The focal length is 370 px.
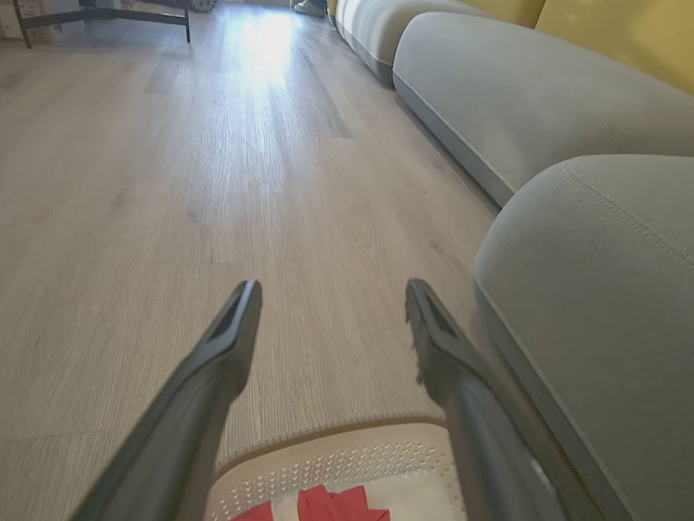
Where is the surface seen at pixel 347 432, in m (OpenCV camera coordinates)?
(0.000, 0.169, 0.362)

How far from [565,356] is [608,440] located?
95mm

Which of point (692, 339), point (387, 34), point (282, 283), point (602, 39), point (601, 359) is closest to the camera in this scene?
point (692, 339)

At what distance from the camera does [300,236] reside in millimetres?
793

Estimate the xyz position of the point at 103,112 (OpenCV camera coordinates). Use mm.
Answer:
(-767, -468, 1103)

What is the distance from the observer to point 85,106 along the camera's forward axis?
1.108 metres

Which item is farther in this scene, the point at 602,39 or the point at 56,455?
the point at 602,39

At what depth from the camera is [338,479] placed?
1.257ft

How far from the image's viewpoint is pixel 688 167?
45.7 centimetres

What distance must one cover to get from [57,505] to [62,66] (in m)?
1.607

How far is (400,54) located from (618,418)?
4.731 ft

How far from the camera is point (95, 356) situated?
1.720 feet

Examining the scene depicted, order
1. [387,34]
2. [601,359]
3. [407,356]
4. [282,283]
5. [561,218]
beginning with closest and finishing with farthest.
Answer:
[601,359] < [561,218] < [407,356] < [282,283] < [387,34]

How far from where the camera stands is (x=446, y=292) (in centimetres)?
72.7

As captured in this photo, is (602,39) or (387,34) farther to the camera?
(387,34)

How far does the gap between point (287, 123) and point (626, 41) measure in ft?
3.724

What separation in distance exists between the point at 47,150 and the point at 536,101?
3.940ft

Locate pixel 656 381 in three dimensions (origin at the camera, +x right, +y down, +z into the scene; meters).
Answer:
(0.295, 0.116, 0.343)

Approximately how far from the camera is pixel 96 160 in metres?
0.897

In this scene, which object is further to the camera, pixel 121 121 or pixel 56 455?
pixel 121 121

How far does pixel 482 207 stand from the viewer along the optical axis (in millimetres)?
1000

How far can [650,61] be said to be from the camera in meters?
1.052

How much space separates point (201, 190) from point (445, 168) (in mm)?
728
